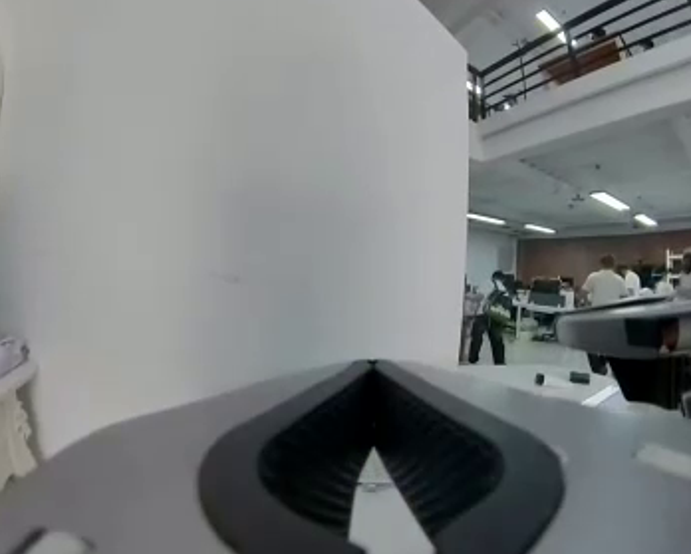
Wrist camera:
[INFO] camera distance difference the spot at 594,233 vs the spot at 161,340: 379.8 centimetres
[INFO] measured depth of the spot at 489,193: 428.1 centimetres
[INFO] depth to the spot at 193,94: 62.4 centimetres
[INFO] distance from camera to the spot at 541,257: 500.1 centimetres
[INFO] depth gap the spot at 461,280 vs the spot at 344,64: 24.9 centimetres
[INFO] Euclidean distance the spot at 161,340 to the spot at 541,257: 599.0 centimetres
